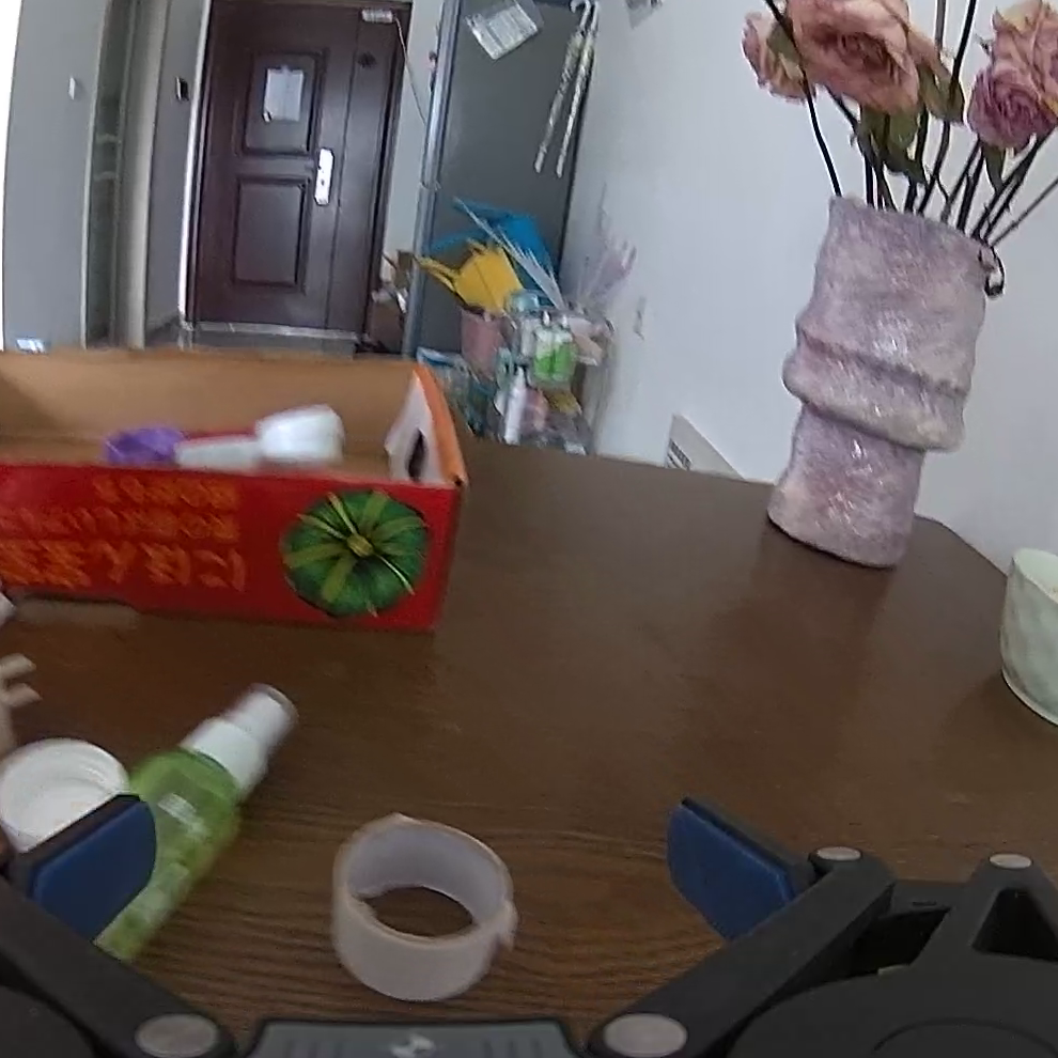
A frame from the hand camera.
> I'm curious how wide the tape roll located at (391, 854) is. (Unit: centimeters) Answer in a sentence.
From the image, the width of the tape roll located at (391, 854) is estimated at 4.5 centimetres.
> I'd like the distance from the camera to the tape roll located at (391, 854). (Unit: centimeters) Answer in a sentence.
Seen from the camera, the tape roll located at (391, 854) lies at a depth of 20.9 centimetres.
> depth of the red box located at (201, 555)
(Unit: centimeters) Answer in a sentence.
The depth of the red box located at (201, 555) is 31.5 centimetres.
